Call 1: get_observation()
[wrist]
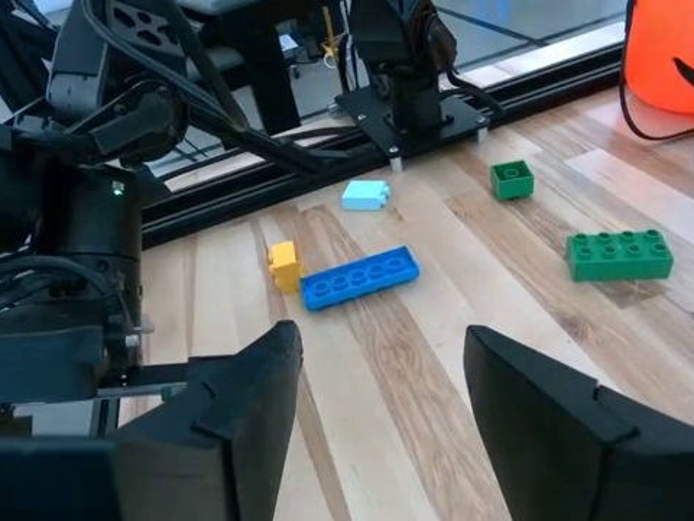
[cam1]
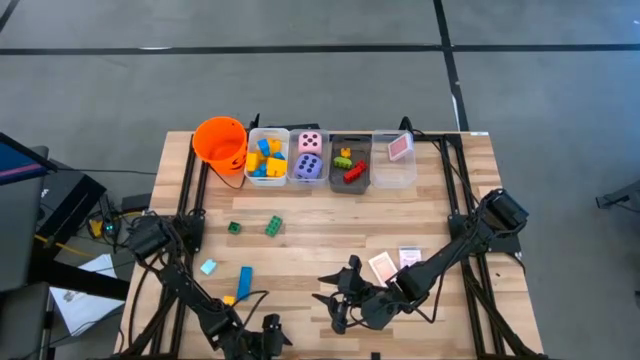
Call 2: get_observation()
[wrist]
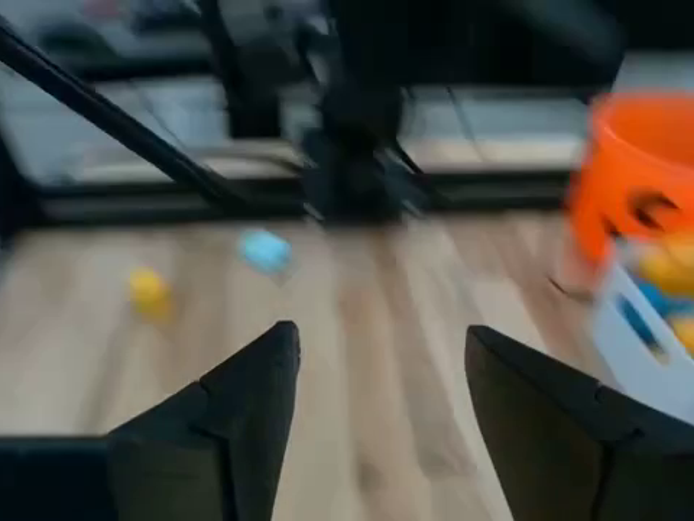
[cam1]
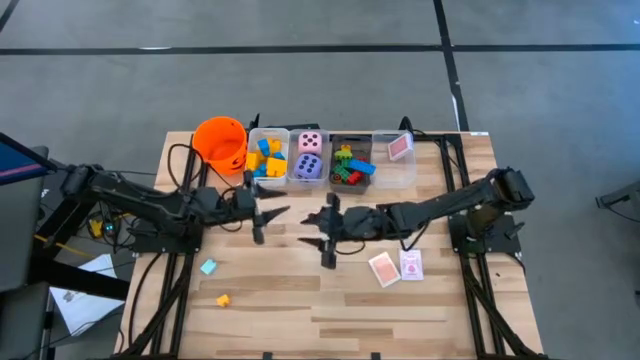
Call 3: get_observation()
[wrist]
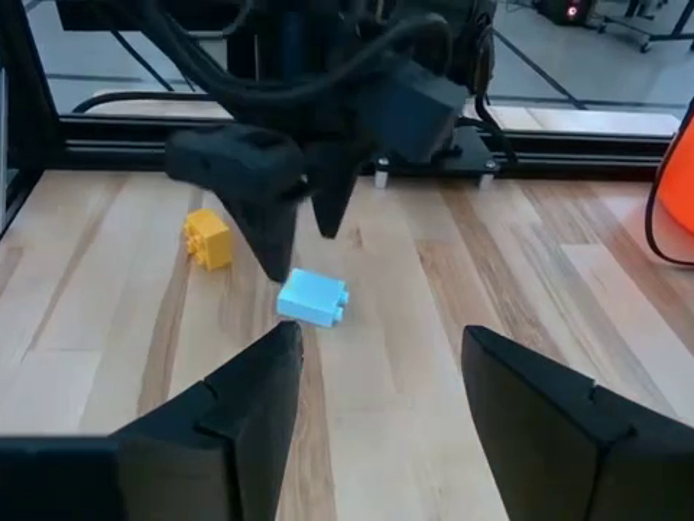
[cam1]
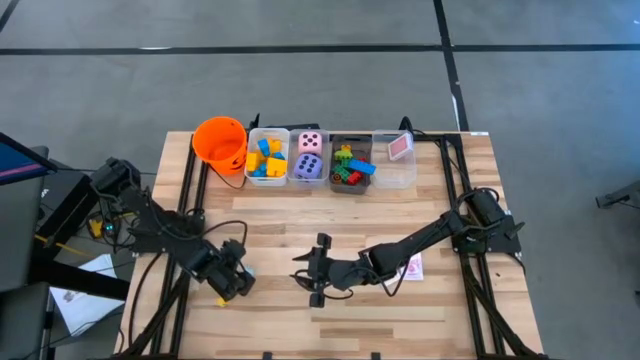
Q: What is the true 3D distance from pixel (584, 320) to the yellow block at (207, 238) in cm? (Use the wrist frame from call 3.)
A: 28.0 cm.
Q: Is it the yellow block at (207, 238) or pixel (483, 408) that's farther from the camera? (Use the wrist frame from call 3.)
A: The yellow block at (207, 238).
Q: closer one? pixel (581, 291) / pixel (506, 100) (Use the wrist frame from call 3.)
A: Pixel (581, 291).
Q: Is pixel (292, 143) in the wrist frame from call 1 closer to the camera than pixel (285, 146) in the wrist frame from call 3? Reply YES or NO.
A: NO.
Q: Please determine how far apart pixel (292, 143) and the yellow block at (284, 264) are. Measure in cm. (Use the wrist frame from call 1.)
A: 16.8 cm.
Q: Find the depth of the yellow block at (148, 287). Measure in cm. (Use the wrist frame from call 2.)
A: 39.4 cm.
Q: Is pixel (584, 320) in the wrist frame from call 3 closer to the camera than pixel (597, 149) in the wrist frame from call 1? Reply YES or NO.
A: YES.
